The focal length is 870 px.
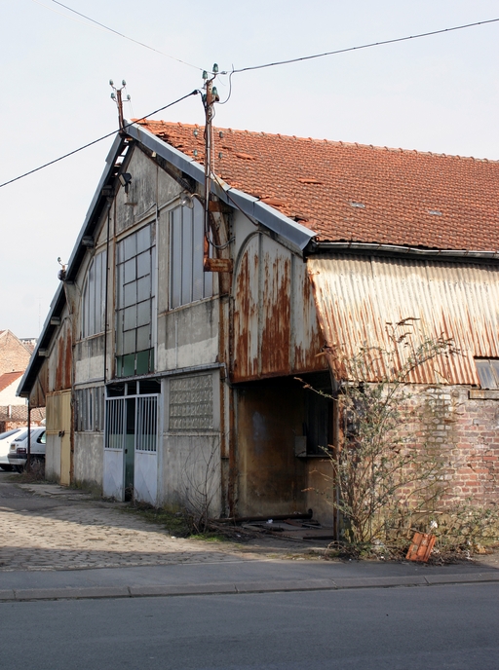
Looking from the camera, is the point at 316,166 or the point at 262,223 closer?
the point at 262,223

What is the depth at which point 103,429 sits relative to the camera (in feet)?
72.7

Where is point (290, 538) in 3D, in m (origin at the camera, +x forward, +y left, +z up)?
(13.55, -0.65, -3.16)

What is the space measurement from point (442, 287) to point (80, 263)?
1421 cm

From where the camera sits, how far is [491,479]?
1274cm

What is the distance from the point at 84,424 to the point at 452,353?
1366 cm

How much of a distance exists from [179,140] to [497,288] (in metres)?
7.56

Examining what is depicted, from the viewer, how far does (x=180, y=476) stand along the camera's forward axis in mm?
16969

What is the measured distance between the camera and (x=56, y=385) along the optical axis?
27391 mm

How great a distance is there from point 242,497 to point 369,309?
14.5 feet

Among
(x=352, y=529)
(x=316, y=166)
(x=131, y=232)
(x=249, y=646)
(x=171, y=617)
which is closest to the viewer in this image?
(x=249, y=646)

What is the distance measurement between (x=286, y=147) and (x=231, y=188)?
194 inches

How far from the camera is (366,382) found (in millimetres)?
11984

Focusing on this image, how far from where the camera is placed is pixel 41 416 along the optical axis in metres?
54.4

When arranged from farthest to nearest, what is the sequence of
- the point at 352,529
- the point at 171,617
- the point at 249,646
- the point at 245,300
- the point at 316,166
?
the point at 316,166 > the point at 245,300 > the point at 352,529 > the point at 171,617 > the point at 249,646

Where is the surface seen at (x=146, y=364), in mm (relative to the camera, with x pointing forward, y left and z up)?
(19422, 2296, -664)

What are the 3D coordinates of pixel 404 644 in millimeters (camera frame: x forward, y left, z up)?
(6879, -1229, -2447)

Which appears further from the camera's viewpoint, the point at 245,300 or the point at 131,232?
the point at 131,232

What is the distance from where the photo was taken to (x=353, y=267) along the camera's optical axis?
12727 millimetres

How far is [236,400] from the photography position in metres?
15.3

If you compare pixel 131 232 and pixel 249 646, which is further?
pixel 131 232

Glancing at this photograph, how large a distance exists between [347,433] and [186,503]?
5.46 meters

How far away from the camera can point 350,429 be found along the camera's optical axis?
12.0m
